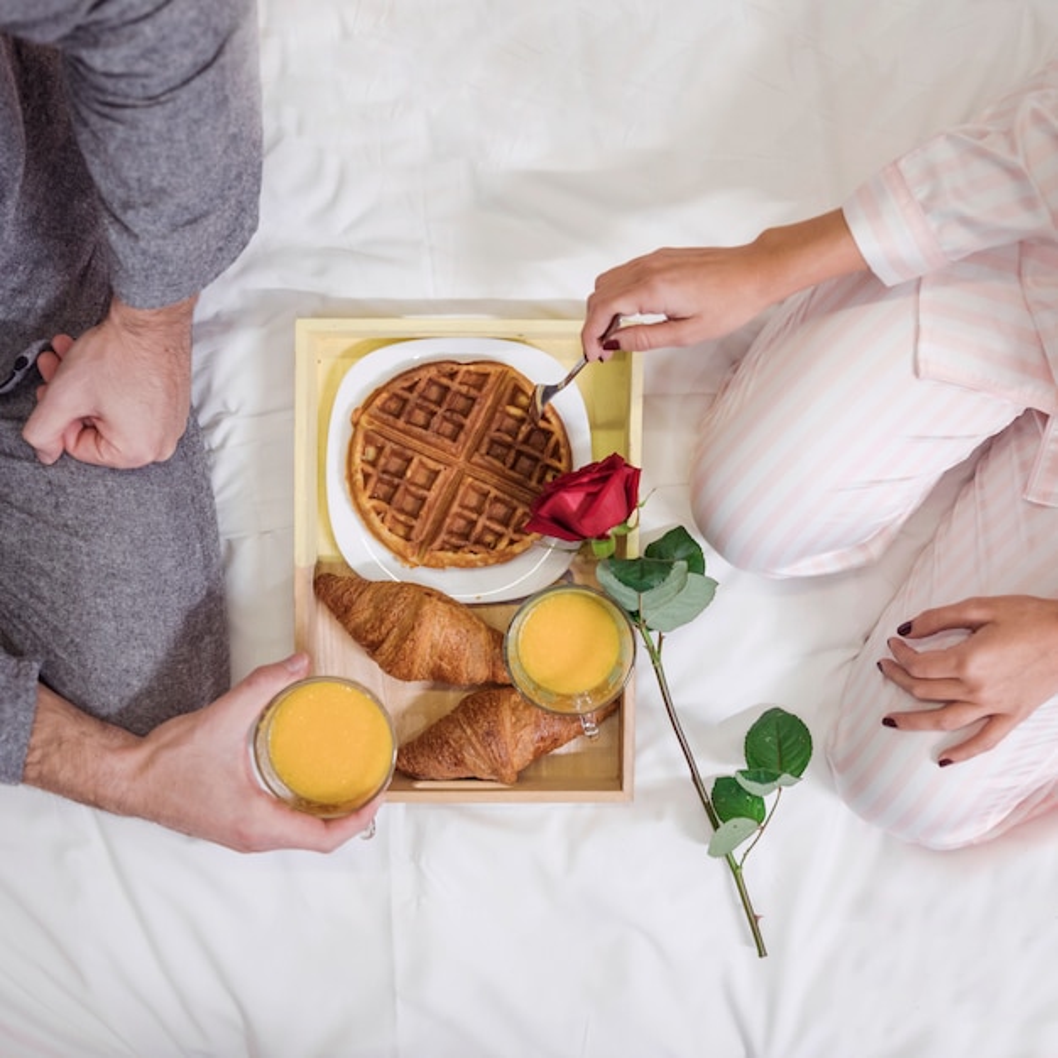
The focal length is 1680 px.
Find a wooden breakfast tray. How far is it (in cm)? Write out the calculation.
Position in the image: (321, 548)
Opposite edges: (396, 318), (511, 801)
Apparent size = √((511 - 396)² + (801 - 318)²) = 497 px
Actual size ≈ 39.6 cm
Depth = focal length · actual size / apparent size = 1680 · 39.6 / 497 = 133.9 cm
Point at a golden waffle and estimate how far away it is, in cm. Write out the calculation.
Position in the image: (453, 462)
Opposite edges: (369, 528), (531, 401)
Apparent size = √((531 - 369)² + (528 - 401)²) = 206 px
Actual size ≈ 16.3 cm
Depth = focal length · actual size / apparent size = 1680 · 16.3 / 206 = 132.9 cm
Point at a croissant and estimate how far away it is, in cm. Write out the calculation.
Position in the image: (489, 739)
Opposite edges: (398, 759), (616, 708)
Apparent size = √((616 - 398)² + (759 - 708)²) = 224 px
Actual size ≈ 17.2 cm
Depth = focal length · actual size / apparent size = 1680 · 17.2 / 224 = 129.0 cm
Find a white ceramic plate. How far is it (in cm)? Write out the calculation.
Position in the image: (357, 531)
Opposite edges: (438, 338), (458, 599)
Apparent size = √((458 - 438)² + (599 - 338)²) = 262 px
Actual size ≈ 20.7 cm
Depth = focal length · actual size / apparent size = 1680 · 20.7 / 262 = 132.7 cm
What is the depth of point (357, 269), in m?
1.393
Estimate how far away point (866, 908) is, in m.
1.383
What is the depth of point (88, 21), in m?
0.995
